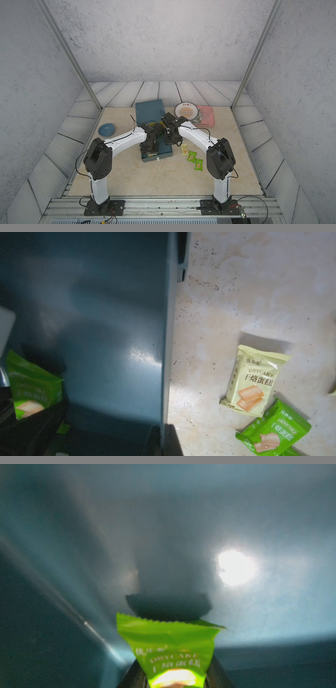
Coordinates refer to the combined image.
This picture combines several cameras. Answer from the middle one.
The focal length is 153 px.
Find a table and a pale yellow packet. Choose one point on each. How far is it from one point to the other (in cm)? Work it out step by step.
Table: at (278, 278), depth ≈ 16.5 cm
Pale yellow packet: at (254, 383), depth ≈ 17.9 cm
Gap across the image ≈ 11.0 cm
Depth gap = 17.9 - 16.5 = 1.4 cm
Straight-line distance = √(gap across the image² + depth gap²) = √(11.0² + 1.4²) = 11.1 cm
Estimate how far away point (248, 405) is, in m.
0.187
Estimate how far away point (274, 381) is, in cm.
17.5
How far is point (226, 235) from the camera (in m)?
0.164
